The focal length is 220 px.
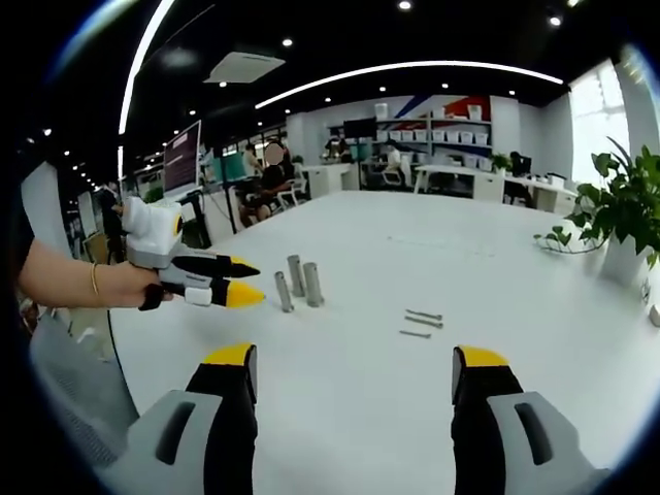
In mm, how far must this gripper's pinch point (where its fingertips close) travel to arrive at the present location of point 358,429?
97

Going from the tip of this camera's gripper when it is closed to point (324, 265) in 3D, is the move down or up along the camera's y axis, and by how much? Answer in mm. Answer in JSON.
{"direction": "up", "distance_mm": 36}

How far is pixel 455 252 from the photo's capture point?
436 mm

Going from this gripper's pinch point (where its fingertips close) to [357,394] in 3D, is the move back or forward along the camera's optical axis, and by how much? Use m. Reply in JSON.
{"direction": "forward", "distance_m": 0.056}

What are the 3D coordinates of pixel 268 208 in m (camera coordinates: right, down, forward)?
(-0.782, -0.456, 2.180)

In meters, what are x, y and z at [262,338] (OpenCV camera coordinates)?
(-0.105, 0.113, 0.257)

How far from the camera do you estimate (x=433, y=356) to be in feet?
0.697

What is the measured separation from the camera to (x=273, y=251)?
51.3cm

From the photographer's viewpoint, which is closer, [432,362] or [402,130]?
[432,362]

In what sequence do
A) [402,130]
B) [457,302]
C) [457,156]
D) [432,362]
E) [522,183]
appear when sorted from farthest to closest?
[402,130]
[457,156]
[522,183]
[457,302]
[432,362]

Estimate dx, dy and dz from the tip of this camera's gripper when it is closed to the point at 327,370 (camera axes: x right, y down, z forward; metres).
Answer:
(-0.021, 0.066, 0.086)

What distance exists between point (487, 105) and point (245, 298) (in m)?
5.834

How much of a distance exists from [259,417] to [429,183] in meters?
4.097

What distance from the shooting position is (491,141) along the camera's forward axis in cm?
363.9

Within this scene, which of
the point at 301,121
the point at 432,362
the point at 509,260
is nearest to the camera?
the point at 432,362

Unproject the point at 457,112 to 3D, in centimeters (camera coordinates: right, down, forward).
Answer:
(267.8, -327.4, 387.6)

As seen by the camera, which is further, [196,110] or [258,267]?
[196,110]

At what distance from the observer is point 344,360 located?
0.733ft

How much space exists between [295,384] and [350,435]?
0.266 ft

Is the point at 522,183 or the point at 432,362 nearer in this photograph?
the point at 432,362

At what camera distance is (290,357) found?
0.229 meters

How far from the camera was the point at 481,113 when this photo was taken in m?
3.502

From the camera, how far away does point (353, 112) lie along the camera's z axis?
4.849 meters

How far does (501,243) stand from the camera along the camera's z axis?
1.485 feet

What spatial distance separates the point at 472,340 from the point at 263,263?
0.417 meters

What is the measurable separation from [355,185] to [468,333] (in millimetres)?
4061

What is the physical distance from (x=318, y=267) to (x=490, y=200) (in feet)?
8.837
